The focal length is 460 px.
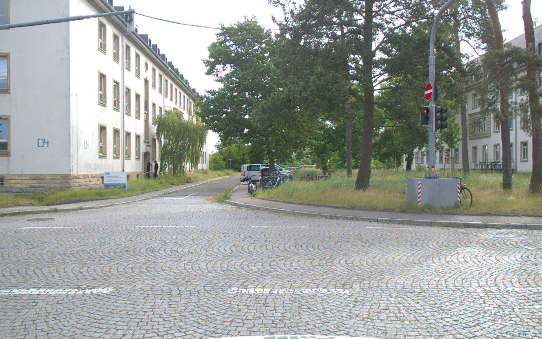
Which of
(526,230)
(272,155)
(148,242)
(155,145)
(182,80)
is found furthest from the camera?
(182,80)

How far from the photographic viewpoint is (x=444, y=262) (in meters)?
7.28

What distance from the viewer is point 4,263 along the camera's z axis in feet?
23.7

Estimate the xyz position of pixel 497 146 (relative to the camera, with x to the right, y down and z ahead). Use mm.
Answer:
(27752, -2373, 57013)

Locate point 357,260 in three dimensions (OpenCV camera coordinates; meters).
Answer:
(1.33, 1.46, 7.43)

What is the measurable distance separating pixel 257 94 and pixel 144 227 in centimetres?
2334

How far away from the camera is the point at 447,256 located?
7810mm

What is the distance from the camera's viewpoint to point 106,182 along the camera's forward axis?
26.5m

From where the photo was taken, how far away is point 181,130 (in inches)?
1791

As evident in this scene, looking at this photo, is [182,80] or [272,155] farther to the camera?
[182,80]

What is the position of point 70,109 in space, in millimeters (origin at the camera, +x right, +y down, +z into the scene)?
(-11899, -3176, 26457)

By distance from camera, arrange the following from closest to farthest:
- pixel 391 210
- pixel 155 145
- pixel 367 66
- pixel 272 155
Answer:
pixel 391 210, pixel 367 66, pixel 272 155, pixel 155 145

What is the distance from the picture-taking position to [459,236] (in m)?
9.87

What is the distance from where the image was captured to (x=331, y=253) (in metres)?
8.00

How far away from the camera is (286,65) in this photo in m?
21.2

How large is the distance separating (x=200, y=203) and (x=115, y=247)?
37.6 feet

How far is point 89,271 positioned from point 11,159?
23368mm

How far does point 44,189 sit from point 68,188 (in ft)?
4.60

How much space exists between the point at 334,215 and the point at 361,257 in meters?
7.27

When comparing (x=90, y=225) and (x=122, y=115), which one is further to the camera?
(x=122, y=115)

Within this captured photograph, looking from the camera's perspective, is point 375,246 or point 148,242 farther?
point 148,242

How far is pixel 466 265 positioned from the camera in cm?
714

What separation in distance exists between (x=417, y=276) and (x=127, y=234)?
264 inches
